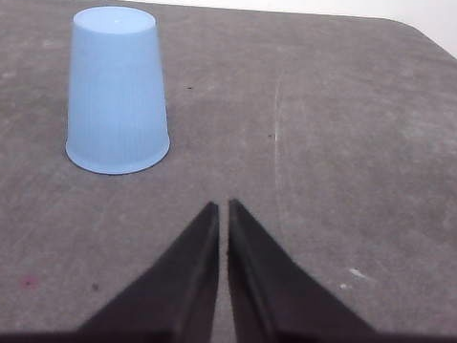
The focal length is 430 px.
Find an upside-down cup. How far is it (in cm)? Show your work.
Position in the image: (117, 89)
Opposite edges: (118, 7), (118, 174)
Size in the image = 174 - 7 = 167 px
Real size: about 12.5 cm
Distance from the camera = focal length * real size / size in the image = 430 * 12.5 / 167 = 32.2 cm
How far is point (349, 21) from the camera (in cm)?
71.2
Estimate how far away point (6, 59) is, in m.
0.476
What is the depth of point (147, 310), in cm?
7.3
